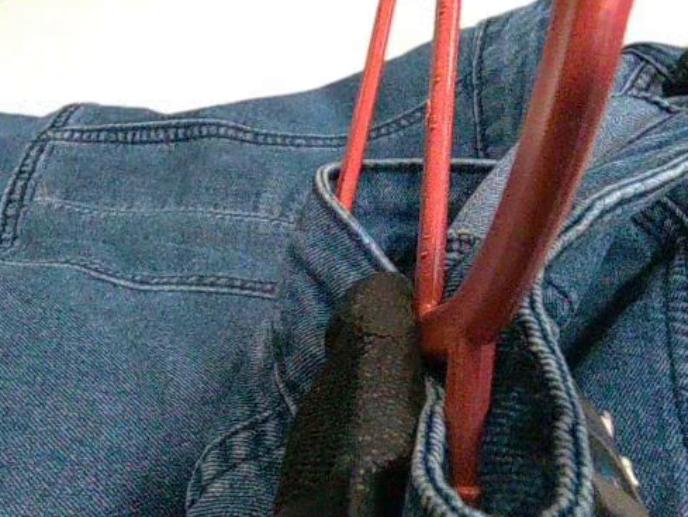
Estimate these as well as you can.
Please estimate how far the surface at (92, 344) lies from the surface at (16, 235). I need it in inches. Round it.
About 3 inches
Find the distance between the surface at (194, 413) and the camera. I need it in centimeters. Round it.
About 16 centimeters
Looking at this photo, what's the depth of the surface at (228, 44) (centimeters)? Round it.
About 34 centimeters
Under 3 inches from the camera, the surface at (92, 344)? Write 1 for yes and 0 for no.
0
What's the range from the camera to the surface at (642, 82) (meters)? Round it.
About 0.21 meters
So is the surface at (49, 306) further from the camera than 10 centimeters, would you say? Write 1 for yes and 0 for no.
1
